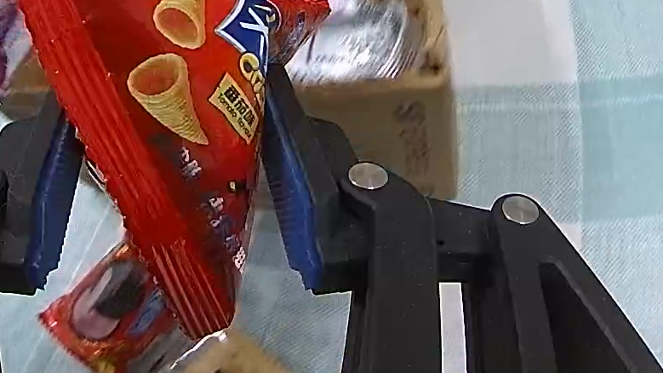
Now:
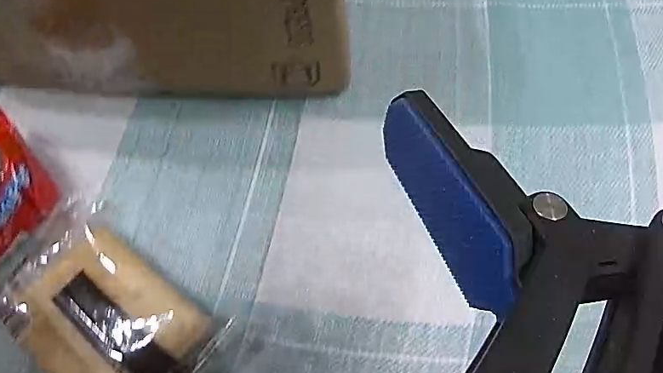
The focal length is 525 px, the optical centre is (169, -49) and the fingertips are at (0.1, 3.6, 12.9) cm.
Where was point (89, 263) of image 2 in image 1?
[226, 362]
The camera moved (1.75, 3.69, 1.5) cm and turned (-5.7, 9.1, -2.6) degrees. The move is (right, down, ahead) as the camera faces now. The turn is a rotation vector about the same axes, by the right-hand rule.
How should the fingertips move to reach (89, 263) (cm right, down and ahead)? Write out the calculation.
Match in image 1: (226, 362)
Lens distortion: too large to triangulate
Depth by eye: about 16.9 cm
Right of the camera: about -3.0 cm
Down from the camera: about 11.6 cm
Offset = (right, down, depth) - fingertips = (-3.0, 11.6, 16.9) - (0.1, 3.6, 12.9) = (-3.1, 8.0, 4.0) cm
Between the fingers? no
